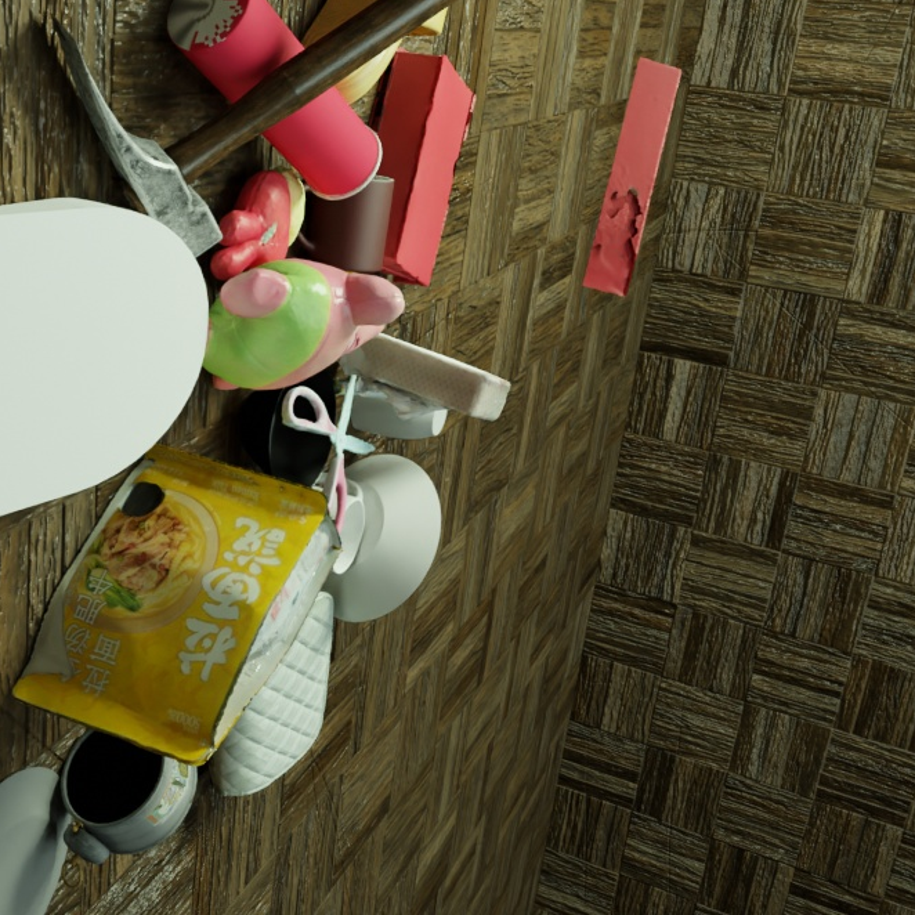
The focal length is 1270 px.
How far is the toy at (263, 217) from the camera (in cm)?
103.1
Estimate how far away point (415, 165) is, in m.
1.313
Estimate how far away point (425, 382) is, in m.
1.200
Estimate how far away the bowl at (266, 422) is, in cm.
114.4
